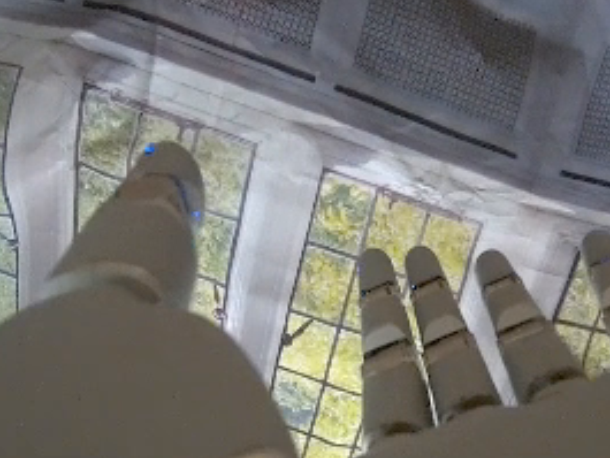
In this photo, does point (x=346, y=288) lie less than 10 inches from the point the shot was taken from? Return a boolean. false
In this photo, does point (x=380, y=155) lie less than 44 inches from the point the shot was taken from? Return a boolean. true
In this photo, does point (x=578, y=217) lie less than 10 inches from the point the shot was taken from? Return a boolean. false
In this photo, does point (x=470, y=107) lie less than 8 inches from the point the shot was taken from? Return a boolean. false
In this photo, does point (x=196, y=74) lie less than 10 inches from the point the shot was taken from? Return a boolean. false
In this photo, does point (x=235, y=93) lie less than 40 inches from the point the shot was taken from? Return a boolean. true
